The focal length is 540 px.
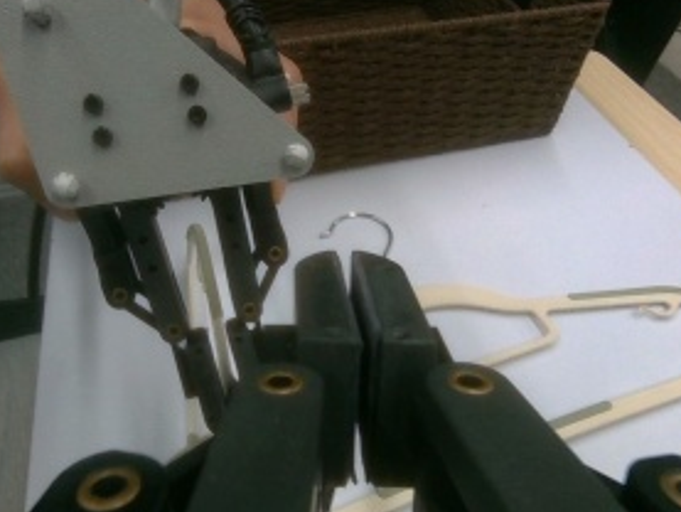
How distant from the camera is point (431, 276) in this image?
384 mm

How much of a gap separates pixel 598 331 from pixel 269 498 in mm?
359

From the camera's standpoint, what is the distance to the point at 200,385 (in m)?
0.187

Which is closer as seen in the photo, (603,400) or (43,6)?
(43,6)

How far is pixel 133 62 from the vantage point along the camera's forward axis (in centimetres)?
12.2

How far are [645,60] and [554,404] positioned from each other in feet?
3.959

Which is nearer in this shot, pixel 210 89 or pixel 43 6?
pixel 43 6

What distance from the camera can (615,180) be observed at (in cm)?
46.3

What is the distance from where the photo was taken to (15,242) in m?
1.240

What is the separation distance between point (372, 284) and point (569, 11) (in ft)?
1.282

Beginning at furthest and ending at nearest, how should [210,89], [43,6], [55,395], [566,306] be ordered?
[566,306] → [55,395] → [210,89] → [43,6]

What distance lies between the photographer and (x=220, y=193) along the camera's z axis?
0.171m

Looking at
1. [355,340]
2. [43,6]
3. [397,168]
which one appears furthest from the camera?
[397,168]

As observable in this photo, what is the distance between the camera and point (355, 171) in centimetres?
45.1

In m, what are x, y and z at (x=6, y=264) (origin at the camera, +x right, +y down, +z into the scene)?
(-0.792, 0.020, 1.197)

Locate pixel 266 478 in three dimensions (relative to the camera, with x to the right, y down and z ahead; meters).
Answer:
(-0.008, 0.023, 0.054)

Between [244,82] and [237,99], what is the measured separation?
0.026 meters

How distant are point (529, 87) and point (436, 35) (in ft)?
0.356

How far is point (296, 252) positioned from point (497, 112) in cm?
20.9

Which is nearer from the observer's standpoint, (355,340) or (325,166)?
(355,340)

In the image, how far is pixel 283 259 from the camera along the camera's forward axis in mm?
187

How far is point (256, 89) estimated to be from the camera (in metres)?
0.161

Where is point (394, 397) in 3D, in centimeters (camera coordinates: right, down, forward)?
(0.8, 2.0, 7.8)
